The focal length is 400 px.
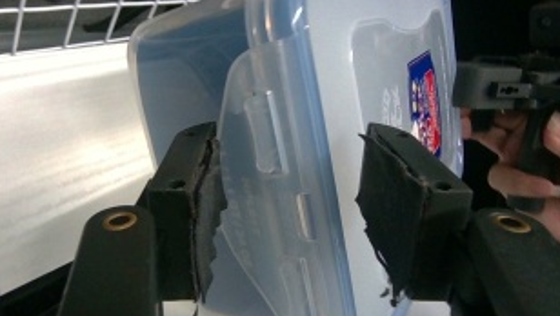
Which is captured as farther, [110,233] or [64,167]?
[64,167]

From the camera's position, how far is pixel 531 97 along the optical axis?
24.1 centimetres

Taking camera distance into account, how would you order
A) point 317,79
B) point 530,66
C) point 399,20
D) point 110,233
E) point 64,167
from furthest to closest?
point 64,167
point 530,66
point 399,20
point 317,79
point 110,233

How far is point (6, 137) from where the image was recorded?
13.32 inches

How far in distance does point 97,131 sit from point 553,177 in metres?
0.405

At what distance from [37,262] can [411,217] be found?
0.309 meters

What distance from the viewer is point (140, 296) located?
0.054 m

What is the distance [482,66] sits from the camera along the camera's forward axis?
233 millimetres

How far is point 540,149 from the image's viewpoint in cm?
29.1

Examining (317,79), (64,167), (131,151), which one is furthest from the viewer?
(131,151)

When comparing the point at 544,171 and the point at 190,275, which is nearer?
the point at 190,275

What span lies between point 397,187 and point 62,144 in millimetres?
368

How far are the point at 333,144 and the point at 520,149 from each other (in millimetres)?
250

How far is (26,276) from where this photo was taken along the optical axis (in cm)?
28.4

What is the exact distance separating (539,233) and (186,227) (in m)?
0.063

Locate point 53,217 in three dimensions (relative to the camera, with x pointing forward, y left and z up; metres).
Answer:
(0.321, 0.190, -0.050)

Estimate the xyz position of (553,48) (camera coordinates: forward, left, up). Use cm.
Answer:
(28.7, -19.2, 7.8)

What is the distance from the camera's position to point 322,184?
11.0cm

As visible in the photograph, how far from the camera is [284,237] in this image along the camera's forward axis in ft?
0.423

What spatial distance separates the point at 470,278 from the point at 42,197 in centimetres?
34.9

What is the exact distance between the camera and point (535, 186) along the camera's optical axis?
30.3 centimetres

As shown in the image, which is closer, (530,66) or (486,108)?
(486,108)

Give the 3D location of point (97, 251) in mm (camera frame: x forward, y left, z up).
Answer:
(62, 29, -15)
